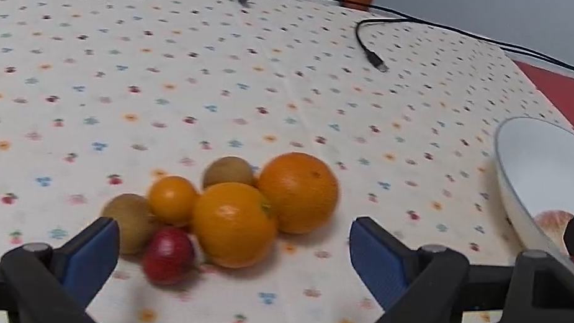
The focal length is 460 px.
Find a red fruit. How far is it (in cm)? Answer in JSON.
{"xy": [169, 254], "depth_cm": 18.1}
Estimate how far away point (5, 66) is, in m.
0.287
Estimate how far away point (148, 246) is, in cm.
18.6
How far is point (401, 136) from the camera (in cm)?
33.6
